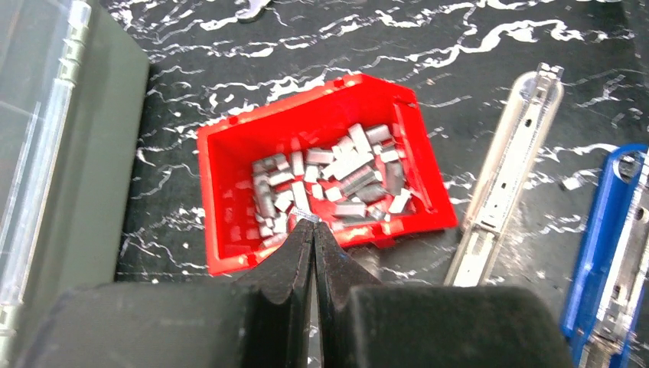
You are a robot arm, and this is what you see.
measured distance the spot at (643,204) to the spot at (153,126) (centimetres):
45.9
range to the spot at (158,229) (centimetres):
35.1
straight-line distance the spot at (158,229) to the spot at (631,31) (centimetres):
47.3
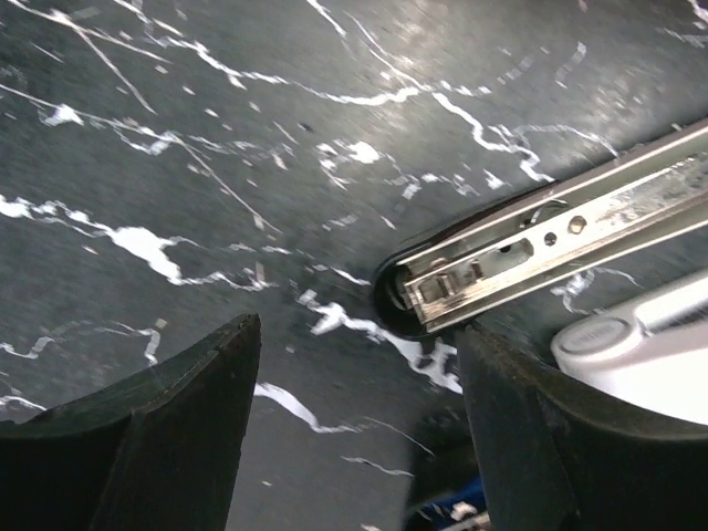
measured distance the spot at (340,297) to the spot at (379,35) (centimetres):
8.5
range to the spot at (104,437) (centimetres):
6.2
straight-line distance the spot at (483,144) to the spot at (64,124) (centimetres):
14.3
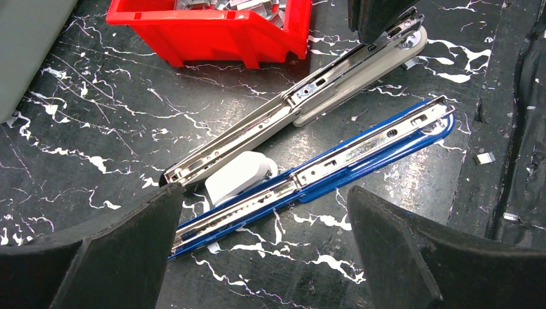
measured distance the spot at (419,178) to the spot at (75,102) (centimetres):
38.8
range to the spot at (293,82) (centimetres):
28.4
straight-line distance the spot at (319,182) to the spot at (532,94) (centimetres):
20.2
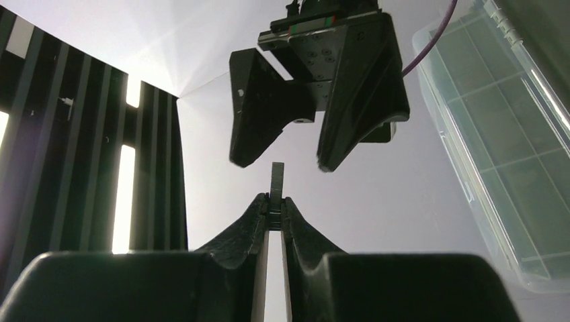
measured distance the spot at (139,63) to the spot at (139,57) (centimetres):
2.7
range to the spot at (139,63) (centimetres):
90.5
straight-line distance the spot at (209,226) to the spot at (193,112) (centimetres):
41.9
